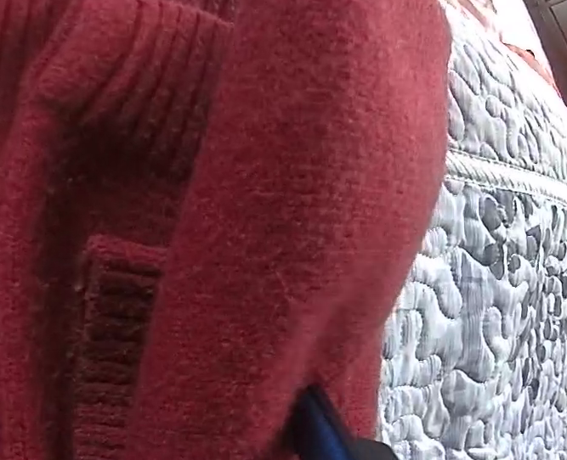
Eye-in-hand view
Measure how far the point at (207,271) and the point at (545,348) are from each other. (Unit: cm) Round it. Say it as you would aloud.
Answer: Thirty-six centimetres
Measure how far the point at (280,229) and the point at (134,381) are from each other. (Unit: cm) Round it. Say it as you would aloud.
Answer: Five centimetres
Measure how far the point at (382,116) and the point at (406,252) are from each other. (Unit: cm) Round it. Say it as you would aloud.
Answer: Three centimetres
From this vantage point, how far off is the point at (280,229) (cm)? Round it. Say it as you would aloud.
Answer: Nine centimetres
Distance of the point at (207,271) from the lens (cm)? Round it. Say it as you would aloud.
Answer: Ten centimetres
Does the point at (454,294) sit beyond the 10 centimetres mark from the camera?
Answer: Yes
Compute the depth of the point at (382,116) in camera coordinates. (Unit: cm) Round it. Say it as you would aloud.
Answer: Ten centimetres
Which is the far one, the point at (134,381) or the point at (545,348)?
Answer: The point at (545,348)
